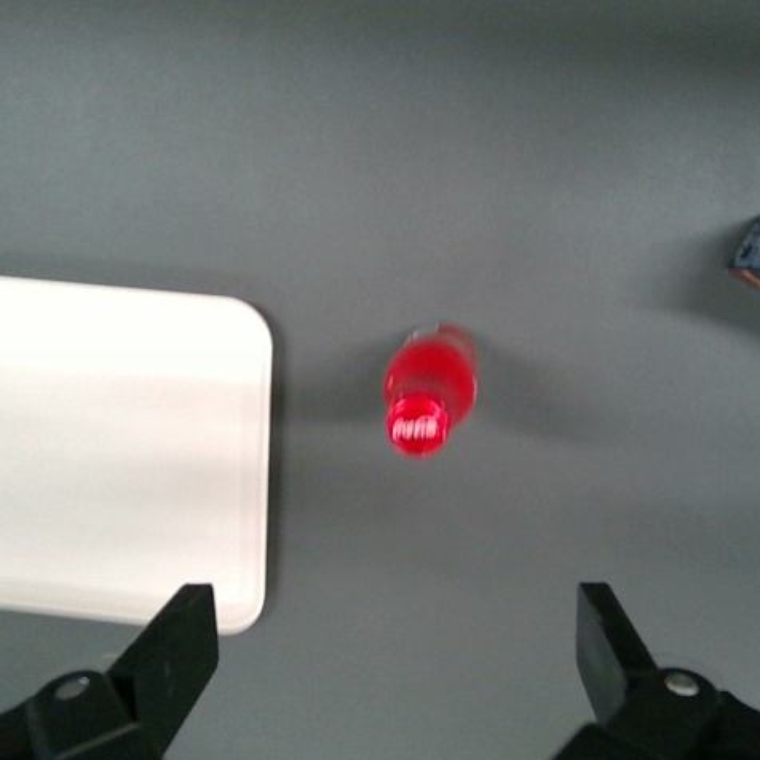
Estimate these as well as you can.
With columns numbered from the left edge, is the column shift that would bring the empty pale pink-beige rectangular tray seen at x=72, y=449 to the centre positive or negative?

Positive.

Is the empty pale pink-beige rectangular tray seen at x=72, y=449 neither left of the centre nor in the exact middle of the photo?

No.

